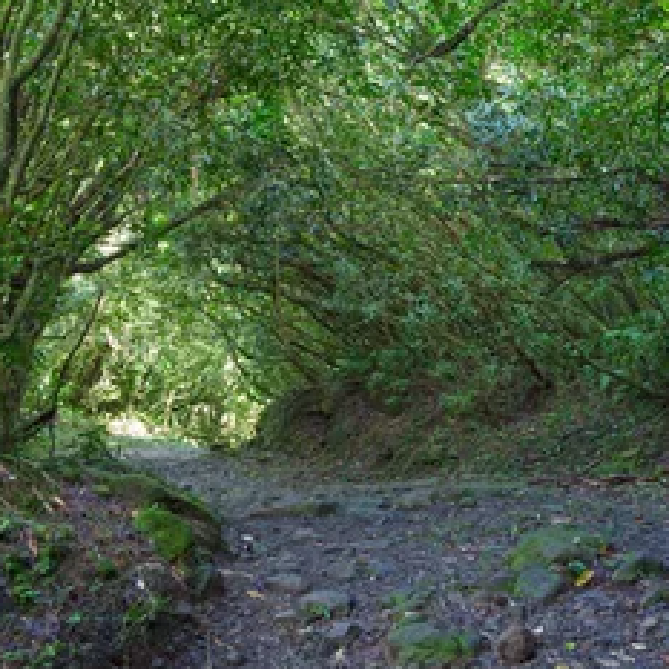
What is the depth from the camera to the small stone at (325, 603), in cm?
426.6
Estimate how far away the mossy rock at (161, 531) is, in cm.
453.9
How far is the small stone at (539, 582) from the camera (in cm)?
418.0
